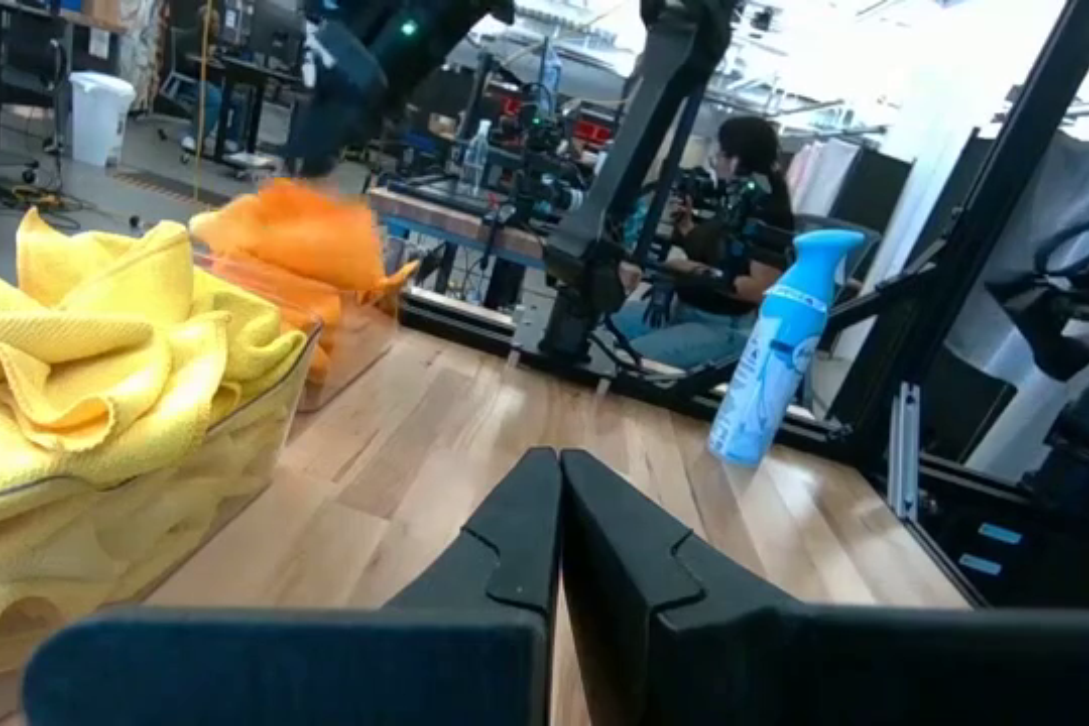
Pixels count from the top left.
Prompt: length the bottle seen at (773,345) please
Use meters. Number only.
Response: 0.245

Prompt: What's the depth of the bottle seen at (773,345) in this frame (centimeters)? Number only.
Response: 62.1

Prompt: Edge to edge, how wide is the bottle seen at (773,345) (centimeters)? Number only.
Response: 5.7

